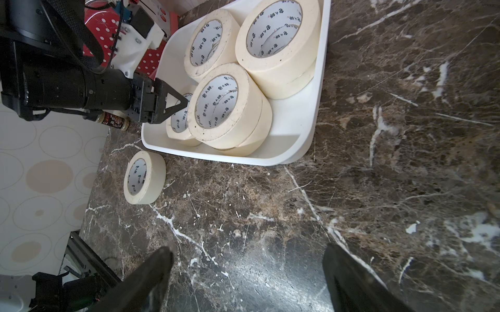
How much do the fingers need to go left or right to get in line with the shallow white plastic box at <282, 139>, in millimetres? 49 mm right.
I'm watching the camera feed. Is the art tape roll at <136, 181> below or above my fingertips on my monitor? Above.
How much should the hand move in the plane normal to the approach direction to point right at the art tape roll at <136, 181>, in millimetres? 287 mm left; 164 mm down.
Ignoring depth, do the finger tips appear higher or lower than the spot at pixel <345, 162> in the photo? Lower.
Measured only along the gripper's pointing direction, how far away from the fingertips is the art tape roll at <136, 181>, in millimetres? 301 mm.
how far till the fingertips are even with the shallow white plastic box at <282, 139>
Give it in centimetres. 19.0 cm.
